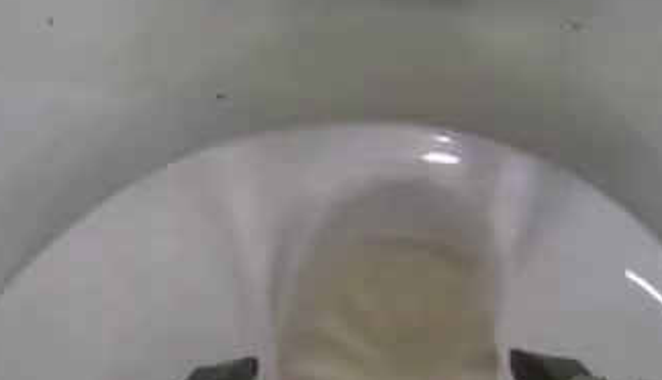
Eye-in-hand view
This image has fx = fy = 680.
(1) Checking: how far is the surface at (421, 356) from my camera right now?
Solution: about 266 mm
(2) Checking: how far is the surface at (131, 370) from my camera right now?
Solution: about 240 mm
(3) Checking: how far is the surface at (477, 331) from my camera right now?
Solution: about 264 mm
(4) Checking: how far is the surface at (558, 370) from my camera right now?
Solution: about 196 mm
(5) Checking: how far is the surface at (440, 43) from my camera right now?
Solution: about 281 mm
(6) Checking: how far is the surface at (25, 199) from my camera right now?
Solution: about 256 mm
